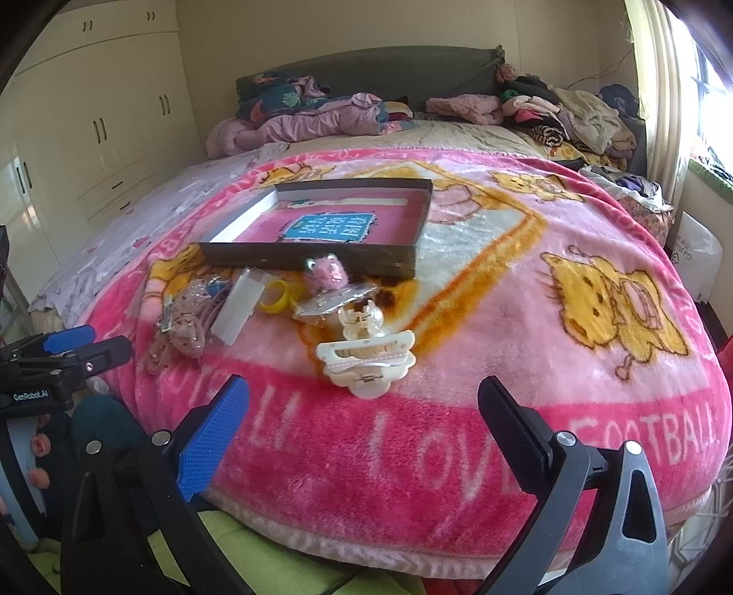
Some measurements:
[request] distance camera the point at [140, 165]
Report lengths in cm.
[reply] ~167 cm
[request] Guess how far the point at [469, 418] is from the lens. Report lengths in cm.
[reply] ~18 cm
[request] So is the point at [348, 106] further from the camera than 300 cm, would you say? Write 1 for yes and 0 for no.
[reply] 0
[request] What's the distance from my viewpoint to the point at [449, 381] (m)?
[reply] ~0.20 m
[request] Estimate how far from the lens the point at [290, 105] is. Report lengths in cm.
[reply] ~125 cm
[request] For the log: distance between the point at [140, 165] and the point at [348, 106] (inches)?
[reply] ~77 in
